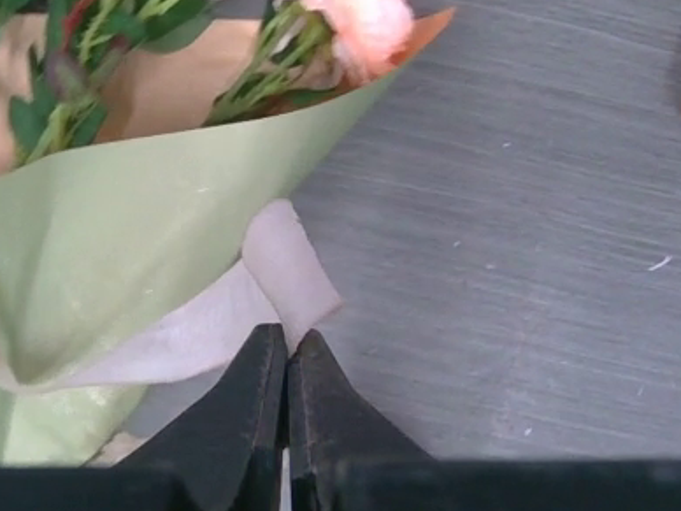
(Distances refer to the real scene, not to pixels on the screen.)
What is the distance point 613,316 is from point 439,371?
0.313 feet

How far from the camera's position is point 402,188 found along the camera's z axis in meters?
0.40

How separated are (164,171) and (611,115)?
0.769ft

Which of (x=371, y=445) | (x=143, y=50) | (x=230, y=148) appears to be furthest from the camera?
(x=143, y=50)

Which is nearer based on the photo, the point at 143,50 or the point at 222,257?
the point at 222,257

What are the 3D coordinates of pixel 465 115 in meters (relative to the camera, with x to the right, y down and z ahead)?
(0.065, -0.073, 0.398)

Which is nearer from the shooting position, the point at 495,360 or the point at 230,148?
the point at 230,148

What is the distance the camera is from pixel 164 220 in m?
0.31

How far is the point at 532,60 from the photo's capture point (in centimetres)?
39.6

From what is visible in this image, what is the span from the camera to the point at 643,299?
40.7cm

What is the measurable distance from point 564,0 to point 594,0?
1.5 centimetres

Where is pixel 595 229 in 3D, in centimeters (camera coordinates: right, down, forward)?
(13.3, -1.4, 40.4)

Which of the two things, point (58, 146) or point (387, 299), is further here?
point (387, 299)

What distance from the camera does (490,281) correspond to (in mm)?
405

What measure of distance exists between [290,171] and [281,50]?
8.7cm

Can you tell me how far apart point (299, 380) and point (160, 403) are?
30.6 cm

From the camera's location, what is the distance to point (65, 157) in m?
0.31

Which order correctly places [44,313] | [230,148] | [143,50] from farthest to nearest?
[143,50] → [44,313] → [230,148]

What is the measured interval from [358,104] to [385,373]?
0.16 metres

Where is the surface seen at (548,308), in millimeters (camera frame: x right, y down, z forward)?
(109, 28, 407)

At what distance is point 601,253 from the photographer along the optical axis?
405mm

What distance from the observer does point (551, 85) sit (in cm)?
39.7

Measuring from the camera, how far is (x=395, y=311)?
15.99 inches
